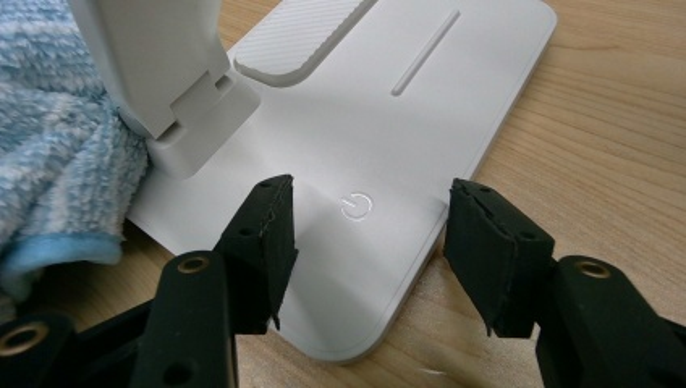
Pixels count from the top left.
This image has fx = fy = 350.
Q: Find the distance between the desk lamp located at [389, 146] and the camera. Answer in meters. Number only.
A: 0.111
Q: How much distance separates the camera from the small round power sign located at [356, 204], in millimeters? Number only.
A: 101
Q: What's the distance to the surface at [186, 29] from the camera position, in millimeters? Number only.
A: 83
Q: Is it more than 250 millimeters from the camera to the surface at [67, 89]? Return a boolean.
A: False
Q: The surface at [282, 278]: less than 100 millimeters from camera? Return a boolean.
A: True
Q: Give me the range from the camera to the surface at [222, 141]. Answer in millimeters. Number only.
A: 123
